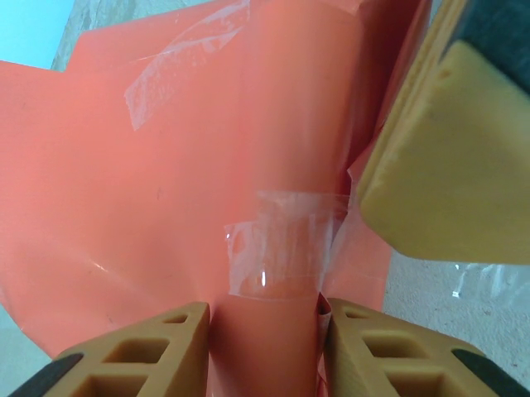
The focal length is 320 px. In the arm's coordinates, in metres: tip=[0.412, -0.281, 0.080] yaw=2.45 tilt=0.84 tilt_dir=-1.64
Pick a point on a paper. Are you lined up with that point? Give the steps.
Paper: pixel (149, 182)
Spot straight below the gripper: (264, 313)
Gap right in the picture ≈ -0.042 m
Gap up in the picture ≈ 0.043 m
Picture right, in the arm's axes = (cos(yaw), sin(yaw)) = (cos(2.45), sin(2.45)) = (-0.770, 0.638)
Picture up, in the arm's axes = (-sin(yaw), cos(yaw)) = (-0.638, -0.770)
Move = gap right × picture right + gap up × picture up = -0.042 × (-0.770, 0.638) + 0.043 × (-0.638, -0.770) = (0.005, -0.060) m
New position = tip + move = (0.412, -0.281) + (0.005, -0.060) = (0.417, -0.341) m
Length of the move = √(0.005² + (-0.060)²) = 0.060 m
Lined up (within 0.02 m)? 0.060 ≥ 0.02, so no
